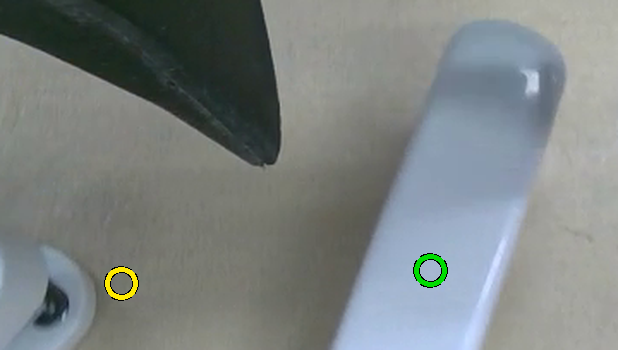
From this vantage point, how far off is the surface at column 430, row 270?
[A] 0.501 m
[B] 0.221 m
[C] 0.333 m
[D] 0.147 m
[D] 0.147 m
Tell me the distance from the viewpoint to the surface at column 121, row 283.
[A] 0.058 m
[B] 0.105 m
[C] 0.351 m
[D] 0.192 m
[D] 0.192 m
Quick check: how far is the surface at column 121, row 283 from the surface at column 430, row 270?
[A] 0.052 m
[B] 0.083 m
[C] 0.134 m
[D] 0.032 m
[B] 0.083 m
